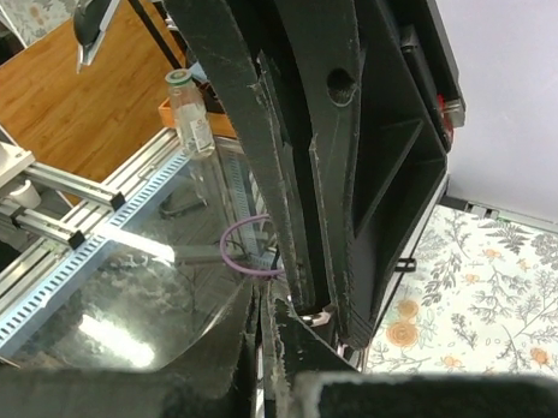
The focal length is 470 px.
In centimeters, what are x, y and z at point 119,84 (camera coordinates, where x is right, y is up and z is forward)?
(-75.6, 58.9, 222.7)

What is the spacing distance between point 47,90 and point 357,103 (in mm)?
2070

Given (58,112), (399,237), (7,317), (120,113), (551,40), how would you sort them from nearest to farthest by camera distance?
1. (399,237)
2. (551,40)
3. (7,317)
4. (58,112)
5. (120,113)

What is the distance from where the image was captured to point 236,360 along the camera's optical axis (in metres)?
0.081

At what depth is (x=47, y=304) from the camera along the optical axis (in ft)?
2.341

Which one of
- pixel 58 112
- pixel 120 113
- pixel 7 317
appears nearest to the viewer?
pixel 7 317

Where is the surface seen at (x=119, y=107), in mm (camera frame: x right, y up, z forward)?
(-760, 483, 2238)

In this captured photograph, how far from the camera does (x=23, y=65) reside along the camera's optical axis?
1816 mm

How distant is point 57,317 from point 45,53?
155.2cm

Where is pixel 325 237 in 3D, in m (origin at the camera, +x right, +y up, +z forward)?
(0.014, -0.009, 0.143)

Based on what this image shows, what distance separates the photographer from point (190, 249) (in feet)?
2.524

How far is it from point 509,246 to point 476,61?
10.64 inches

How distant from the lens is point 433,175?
173 mm

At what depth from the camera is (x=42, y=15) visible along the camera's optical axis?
202.1 cm

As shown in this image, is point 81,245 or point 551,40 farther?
point 81,245

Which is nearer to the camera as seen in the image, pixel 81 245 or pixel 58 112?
pixel 81 245

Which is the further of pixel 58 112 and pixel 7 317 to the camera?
pixel 58 112

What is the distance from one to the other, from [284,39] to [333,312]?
84 mm

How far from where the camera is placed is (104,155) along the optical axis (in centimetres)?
218.3

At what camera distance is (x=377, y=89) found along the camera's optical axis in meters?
0.155

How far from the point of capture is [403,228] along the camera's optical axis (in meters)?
0.167

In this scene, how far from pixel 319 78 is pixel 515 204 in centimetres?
75.7

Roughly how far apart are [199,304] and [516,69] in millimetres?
552
